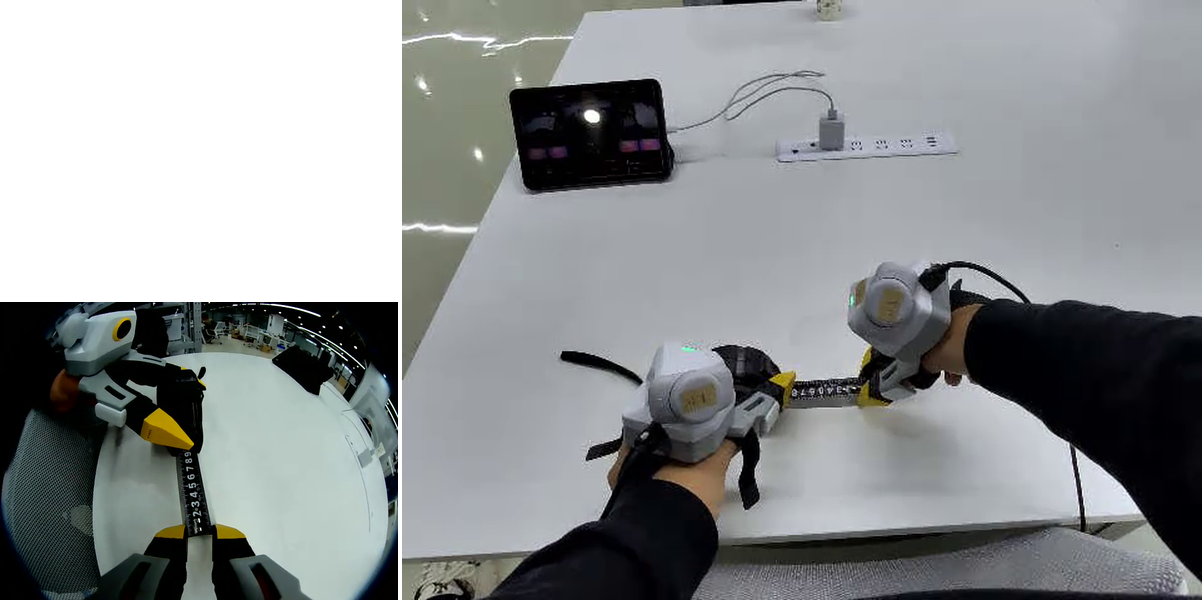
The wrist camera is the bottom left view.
depth of the blade seen at 190,489
[centimetres] Answer in JSON. -> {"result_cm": 12.0}
How far does the camera sit from the point at 220,518, in centimetres? Answer in JSON. -> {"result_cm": 12.8}
Which sits closer to the camera, the point at 214,460 or the point at 239,407, in this frame? Answer in JSON. -> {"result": "point at 214,460"}
the point at 296,422 further than 37 cm from cam
Answer in JSON. -> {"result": false}
Work out how far the point at 235,377 is from the camera's viewpoint. [centimetres] Answer in JSON. -> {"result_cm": 26.0}
